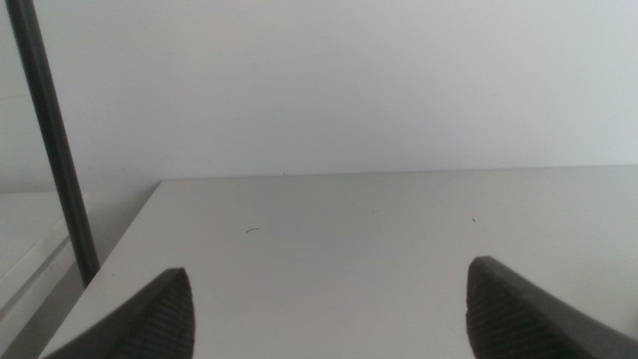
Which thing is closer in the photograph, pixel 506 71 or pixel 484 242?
pixel 484 242

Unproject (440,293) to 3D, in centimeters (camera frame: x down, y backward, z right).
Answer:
(10.5, -41.9, 11.2)

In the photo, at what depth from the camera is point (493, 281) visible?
10.2 cm

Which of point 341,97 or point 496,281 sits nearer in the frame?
point 496,281

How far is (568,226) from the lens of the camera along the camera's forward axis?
53.1cm

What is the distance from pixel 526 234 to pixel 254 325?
0.323 meters

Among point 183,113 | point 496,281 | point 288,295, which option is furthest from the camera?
point 183,113

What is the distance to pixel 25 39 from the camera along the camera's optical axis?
36.5 cm

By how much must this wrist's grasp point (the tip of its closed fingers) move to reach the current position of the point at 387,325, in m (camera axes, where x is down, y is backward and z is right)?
(0.093, -0.265, 0.054)

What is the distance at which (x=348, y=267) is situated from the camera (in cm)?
46.3

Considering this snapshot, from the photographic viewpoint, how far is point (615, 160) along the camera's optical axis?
66.2 cm

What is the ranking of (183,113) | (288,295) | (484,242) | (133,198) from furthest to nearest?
(133,198) → (183,113) → (484,242) → (288,295)

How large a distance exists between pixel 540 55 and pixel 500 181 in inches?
7.04

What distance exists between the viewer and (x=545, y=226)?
53.1 cm

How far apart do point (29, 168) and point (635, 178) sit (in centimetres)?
88.2

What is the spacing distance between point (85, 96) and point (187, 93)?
0.463ft

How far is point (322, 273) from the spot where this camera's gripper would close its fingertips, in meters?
0.341

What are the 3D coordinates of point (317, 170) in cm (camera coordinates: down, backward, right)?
(-1.5, -68.0, -0.2)

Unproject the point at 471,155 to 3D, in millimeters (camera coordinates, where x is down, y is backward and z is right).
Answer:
(-36, -669, 225)

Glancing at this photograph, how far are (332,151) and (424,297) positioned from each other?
302 mm

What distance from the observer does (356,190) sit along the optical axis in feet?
2.086

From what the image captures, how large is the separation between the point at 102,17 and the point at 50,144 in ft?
0.823

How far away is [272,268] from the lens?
464 mm

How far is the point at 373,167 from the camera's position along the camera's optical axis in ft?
2.227

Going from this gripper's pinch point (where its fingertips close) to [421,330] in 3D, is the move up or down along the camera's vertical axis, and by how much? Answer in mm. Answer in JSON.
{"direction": "down", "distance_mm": 95}

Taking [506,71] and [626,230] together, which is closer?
[626,230]

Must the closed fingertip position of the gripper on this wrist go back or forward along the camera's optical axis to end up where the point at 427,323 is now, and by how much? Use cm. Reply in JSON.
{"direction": "forward", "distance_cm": 26.5}
